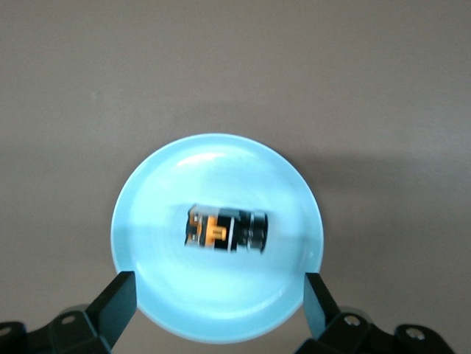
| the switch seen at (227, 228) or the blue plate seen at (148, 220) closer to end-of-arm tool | The switch |
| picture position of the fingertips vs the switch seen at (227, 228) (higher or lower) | Lower |
